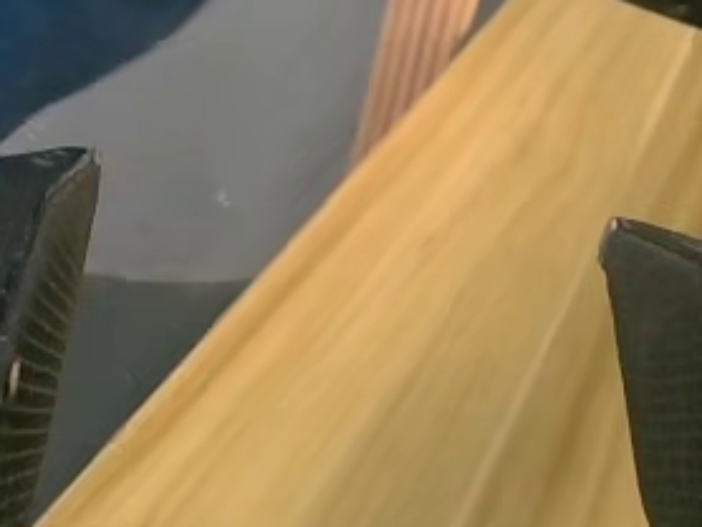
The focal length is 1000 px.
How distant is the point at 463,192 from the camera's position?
0.443m

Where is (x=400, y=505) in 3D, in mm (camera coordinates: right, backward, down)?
(14, -309, 72)

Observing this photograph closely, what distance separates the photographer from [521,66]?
53.8cm

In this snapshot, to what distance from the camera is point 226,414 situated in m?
0.322

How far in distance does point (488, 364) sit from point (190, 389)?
0.106 metres

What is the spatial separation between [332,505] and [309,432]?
2.7 cm

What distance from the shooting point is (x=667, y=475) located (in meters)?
0.092

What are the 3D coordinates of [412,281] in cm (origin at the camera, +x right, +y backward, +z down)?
(2.3, -39.2, 0.6)

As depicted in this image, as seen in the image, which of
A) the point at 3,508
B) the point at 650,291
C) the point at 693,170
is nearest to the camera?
the point at 3,508

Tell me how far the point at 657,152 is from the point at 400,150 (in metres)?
0.126

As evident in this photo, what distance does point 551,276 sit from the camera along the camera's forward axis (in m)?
0.406

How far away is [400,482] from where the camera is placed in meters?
0.315

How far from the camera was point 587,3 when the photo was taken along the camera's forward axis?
61.7 centimetres

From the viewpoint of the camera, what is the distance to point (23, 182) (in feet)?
0.262

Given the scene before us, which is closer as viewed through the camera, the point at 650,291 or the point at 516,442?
the point at 650,291

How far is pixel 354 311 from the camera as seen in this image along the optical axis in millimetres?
373

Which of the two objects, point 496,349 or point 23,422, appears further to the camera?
point 496,349

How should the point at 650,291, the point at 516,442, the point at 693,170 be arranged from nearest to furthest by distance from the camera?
1. the point at 650,291
2. the point at 516,442
3. the point at 693,170

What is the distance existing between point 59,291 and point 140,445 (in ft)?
0.757

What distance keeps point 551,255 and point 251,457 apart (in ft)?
0.544

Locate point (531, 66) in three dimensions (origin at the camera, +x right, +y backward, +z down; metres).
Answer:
(0.097, -0.539, -0.106)

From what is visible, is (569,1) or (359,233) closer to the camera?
(359,233)

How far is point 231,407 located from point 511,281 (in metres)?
0.132
